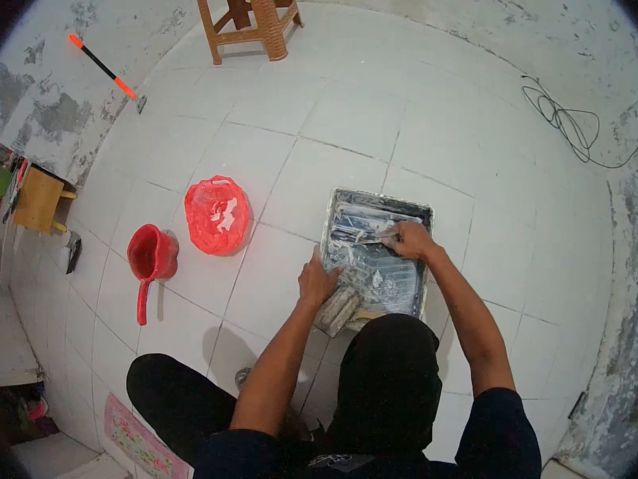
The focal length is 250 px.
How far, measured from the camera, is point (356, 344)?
28.9cm

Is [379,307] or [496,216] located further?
[496,216]

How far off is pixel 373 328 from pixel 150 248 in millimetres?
598

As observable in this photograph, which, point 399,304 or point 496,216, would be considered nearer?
point 399,304

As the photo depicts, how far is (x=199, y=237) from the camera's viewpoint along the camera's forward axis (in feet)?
1.984

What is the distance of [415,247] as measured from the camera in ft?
1.666

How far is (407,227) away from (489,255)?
35.7 cm

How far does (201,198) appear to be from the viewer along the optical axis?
67.9cm

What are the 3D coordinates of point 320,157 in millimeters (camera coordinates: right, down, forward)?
(5, -246, 716)

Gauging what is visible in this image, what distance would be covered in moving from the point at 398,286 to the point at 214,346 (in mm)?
551

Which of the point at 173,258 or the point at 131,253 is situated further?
the point at 173,258

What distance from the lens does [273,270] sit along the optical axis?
26.17 inches

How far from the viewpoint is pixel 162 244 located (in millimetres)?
583

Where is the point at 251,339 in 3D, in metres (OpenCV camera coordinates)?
(-0.190, 0.279, 0.633)

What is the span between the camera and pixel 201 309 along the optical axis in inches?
25.69

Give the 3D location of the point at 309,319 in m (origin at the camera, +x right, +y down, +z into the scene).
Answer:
(-0.018, 0.158, 0.470)

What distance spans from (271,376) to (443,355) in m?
0.517

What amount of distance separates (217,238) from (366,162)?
47.8cm

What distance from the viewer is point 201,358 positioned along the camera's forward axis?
62.2 centimetres

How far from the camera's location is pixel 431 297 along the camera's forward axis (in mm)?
615

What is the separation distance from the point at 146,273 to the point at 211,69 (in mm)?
892
